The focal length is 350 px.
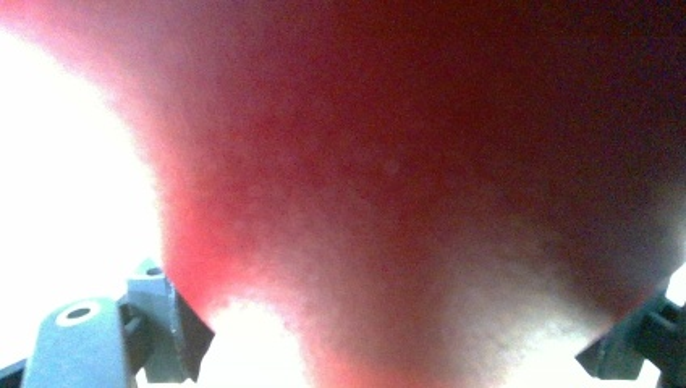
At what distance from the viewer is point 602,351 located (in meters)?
0.07

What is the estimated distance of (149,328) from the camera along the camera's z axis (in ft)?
0.24

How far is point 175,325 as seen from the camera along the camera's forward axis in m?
0.07

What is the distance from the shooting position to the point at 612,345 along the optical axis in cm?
6.7
